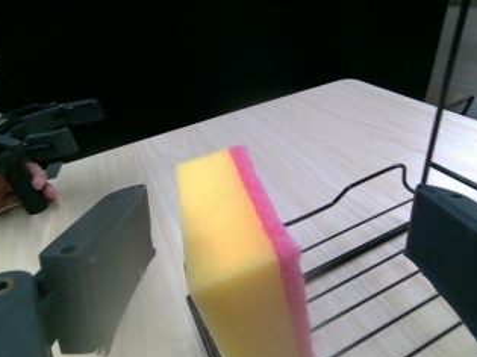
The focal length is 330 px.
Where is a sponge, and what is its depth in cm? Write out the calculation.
Position in the image: (247, 257)
Edge pixels: (185, 266), (298, 251)
Size in pixels = √((298 - 185)² + (266 - 251)²) = 114 px
Physical size ≈ 3.2 cm
Distance = focal length × physical size / size in pixels = 330 × 3.2 / 114 = 9.3 cm
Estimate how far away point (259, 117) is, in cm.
51.4
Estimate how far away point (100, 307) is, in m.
0.069
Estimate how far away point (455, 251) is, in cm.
7.9
